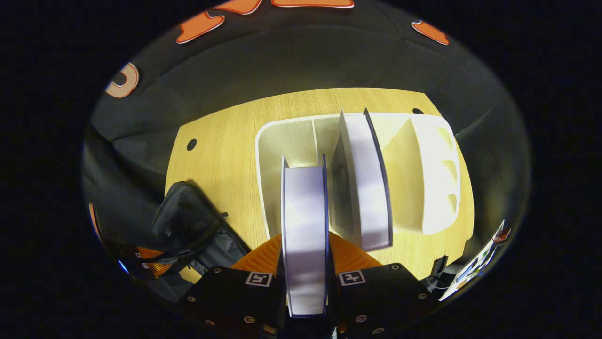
How far is the book @ (304, 226) from me, looking through this camera? Tell me briefly.
Answer: Depth: 4.2in.
Range to the spot at pixel (406, 204)? Tell me briefly.
Answer: Around 9.0in.
What's the distance to the bookshelf @ (423, 155) from the camera position? Tell me briefly.
Answer: The bookshelf @ (423, 155) sits about 6.9in away.
Which is closer: the spot at pixel (238, 125), the spot at pixel (199, 213)? Tell me briefly.
Answer: The spot at pixel (199, 213) sits closer.
From where this photo was taken, how far away is the table @ (225, 155)? Tell me briefly.
Answer: I'd say 16.2in.
Given the spot at pixel (298, 251) and the spot at pixel (187, 96), return the one closer to the camera. Tell me briefly.
Answer: It looks like the spot at pixel (298, 251) is nearer.
What's the z-distance of the spot at pixel (241, 124) from the camera? Tell me briefly.
Answer: Maybe 17.3in.
